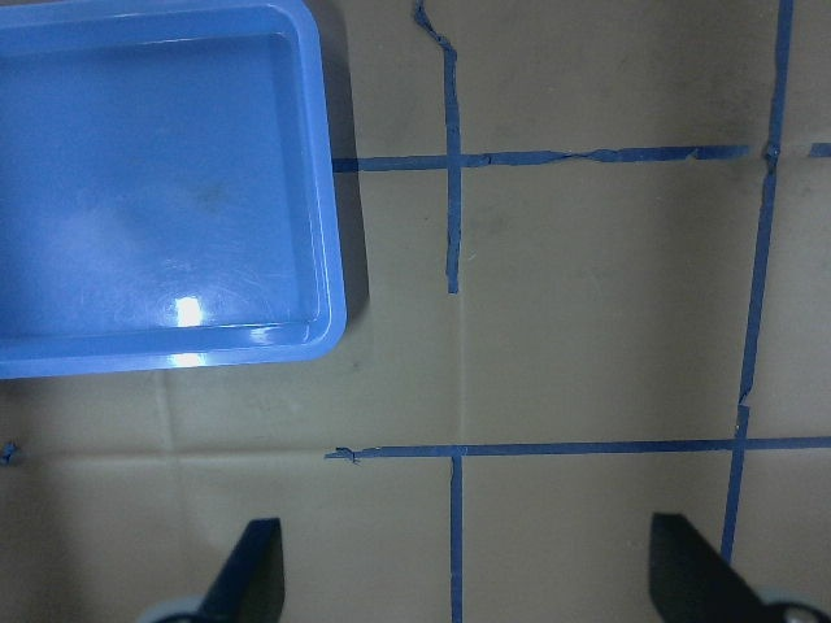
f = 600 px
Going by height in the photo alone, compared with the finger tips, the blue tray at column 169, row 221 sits higher.
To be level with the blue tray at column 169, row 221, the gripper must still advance 318 mm.
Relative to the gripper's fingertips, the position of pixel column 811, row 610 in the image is lower.
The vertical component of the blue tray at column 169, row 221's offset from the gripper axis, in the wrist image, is 99 mm up.
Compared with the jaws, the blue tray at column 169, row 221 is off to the left.
